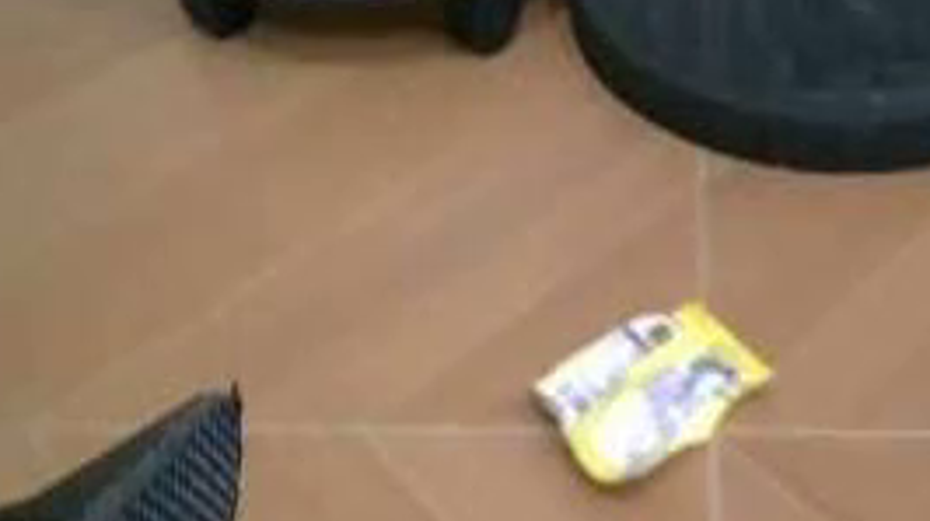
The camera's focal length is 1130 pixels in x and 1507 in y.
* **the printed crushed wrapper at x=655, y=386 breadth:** 8.2 cm.
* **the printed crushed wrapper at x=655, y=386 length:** 11.7 cm.
